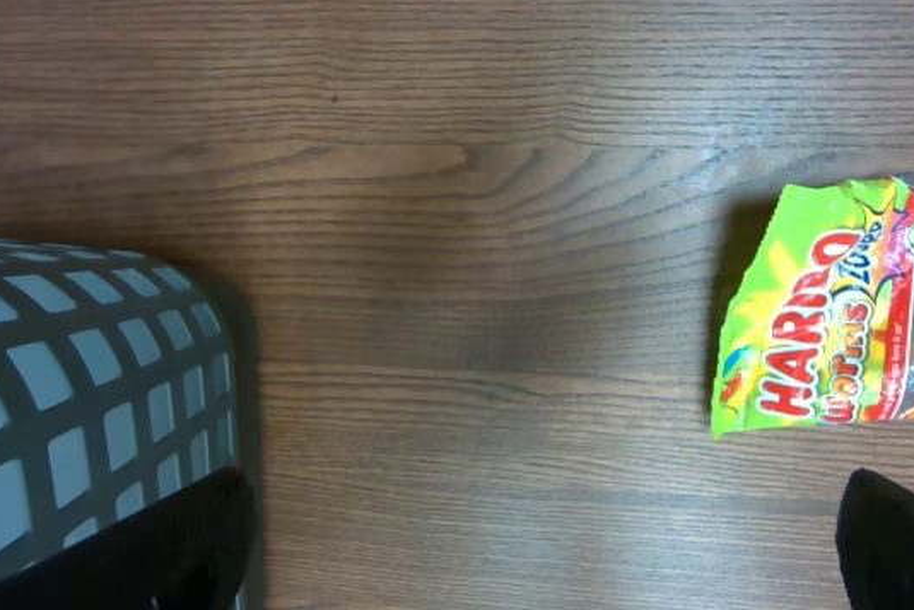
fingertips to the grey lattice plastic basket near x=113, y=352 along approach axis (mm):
104
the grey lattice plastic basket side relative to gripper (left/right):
left
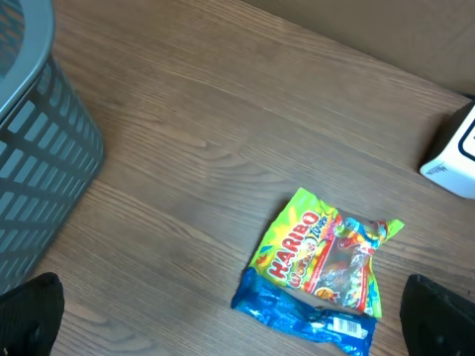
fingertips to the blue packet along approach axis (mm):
206
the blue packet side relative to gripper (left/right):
right
